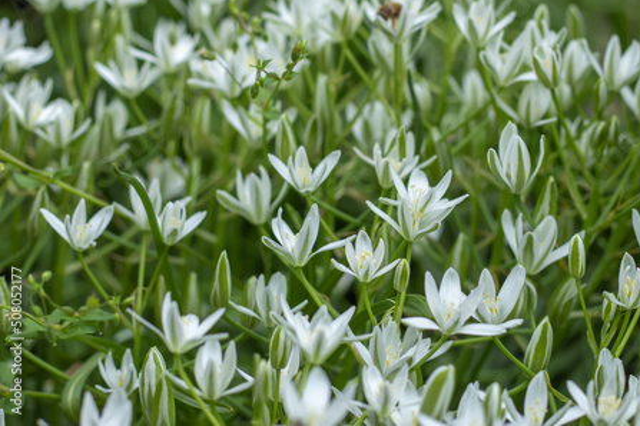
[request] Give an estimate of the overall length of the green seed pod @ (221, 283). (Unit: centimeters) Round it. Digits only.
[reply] 2
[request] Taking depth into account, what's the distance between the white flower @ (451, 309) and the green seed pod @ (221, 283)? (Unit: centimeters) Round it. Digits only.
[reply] 8
